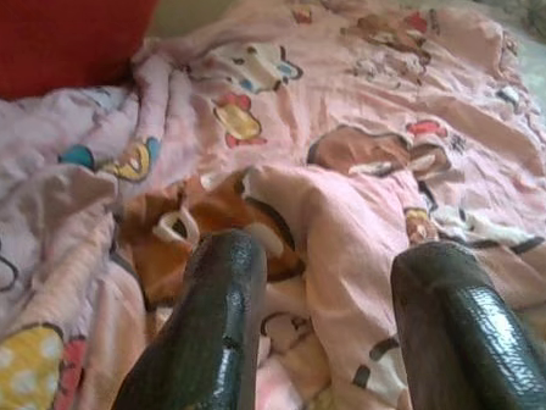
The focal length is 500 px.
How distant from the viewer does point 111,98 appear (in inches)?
24.82

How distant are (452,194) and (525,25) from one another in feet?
3.00

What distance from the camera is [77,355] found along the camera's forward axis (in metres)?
0.34

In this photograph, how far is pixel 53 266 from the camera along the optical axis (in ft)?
1.26

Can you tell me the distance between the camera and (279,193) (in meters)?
0.43

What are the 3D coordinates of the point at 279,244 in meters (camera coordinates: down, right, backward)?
(0.035, 0.005, -0.424)

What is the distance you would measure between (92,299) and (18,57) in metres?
0.33

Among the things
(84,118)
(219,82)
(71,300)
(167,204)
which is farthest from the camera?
(219,82)

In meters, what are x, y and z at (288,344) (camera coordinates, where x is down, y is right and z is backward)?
(0.115, 0.012, -0.397)

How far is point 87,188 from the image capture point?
44.3cm

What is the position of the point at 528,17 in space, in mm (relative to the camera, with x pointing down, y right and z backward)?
(-481, 656, -1263)

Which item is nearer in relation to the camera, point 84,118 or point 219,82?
point 84,118

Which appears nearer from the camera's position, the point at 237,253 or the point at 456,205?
the point at 237,253

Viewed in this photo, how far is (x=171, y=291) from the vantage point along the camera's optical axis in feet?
1.25

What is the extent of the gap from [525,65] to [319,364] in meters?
0.95

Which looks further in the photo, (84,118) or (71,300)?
(84,118)

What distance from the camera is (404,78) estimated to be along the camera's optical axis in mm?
890

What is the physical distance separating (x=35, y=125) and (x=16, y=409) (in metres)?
0.28

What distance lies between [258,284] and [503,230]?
475mm

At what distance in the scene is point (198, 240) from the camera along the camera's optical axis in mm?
427

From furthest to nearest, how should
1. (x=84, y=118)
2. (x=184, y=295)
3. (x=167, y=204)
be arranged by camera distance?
1. (x=84, y=118)
2. (x=167, y=204)
3. (x=184, y=295)

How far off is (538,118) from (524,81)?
205 millimetres

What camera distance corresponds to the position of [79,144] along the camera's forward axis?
481 millimetres
